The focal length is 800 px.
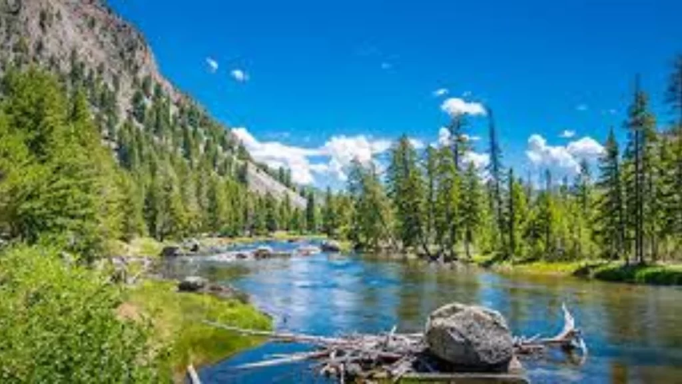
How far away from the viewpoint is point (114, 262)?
249 ft

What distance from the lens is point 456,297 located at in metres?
55.8

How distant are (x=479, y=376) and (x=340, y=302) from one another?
2596 centimetres

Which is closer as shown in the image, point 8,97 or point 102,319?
point 102,319

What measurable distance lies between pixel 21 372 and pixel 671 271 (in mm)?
59983

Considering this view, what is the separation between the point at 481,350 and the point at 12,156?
3140 centimetres

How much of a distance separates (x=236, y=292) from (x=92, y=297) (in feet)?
129

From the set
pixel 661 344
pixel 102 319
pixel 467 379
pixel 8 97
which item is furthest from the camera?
pixel 8 97

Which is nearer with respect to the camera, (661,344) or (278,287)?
(661,344)

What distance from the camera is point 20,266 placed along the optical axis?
22.2 metres

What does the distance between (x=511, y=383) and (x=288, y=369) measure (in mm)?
8649

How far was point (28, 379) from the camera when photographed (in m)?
16.8

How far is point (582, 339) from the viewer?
38.5 m

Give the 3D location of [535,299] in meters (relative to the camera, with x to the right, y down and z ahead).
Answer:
(13.32, 7.38, 55.16)

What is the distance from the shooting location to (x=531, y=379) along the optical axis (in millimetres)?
29766

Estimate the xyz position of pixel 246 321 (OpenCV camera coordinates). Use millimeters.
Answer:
(-4865, 6606, 41219)

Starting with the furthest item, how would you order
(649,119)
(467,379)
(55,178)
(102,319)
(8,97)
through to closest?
1. (649,119)
2. (8,97)
3. (55,178)
4. (467,379)
5. (102,319)

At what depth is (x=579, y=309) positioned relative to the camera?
163 ft

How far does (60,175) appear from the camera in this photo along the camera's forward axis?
171 ft

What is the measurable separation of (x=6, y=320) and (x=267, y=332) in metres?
17.5

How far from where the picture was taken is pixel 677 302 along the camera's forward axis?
52719mm

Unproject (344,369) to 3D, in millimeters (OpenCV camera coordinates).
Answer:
(137, 6650, 30125)

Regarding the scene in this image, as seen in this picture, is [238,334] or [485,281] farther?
[485,281]
